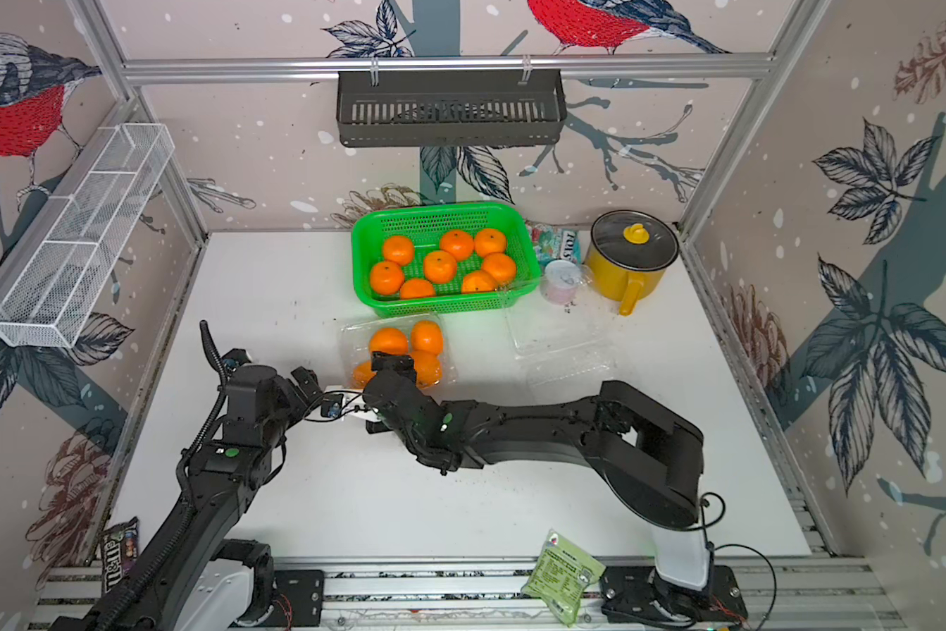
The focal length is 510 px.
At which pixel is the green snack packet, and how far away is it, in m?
(554, 242), 1.160 m
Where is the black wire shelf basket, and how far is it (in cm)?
(381, 108), 107.8 cm
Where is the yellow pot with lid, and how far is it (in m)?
(630, 251), 1.024 m
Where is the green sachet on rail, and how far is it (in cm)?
(556, 579), 75.4 cm
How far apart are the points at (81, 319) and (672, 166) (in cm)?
116.0
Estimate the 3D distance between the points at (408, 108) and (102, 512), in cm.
93.9
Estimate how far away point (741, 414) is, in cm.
93.9
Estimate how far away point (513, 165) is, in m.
1.15
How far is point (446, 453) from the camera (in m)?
0.65
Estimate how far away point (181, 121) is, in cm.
104.4
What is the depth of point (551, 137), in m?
0.92
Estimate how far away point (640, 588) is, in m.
0.75
